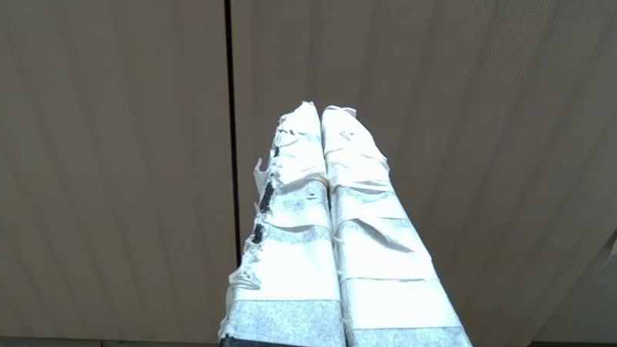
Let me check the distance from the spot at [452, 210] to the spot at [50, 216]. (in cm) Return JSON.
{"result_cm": 41.4}

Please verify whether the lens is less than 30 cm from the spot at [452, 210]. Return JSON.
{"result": false}

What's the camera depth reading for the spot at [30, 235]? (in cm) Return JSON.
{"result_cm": 52.2}

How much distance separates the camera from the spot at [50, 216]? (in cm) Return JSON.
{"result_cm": 50.1}

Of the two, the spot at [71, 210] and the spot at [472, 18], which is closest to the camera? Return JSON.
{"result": "spot at [472, 18]"}

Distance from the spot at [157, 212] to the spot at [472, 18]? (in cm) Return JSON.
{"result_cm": 34.2}

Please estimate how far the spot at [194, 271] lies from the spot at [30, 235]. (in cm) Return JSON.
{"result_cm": 18.2}

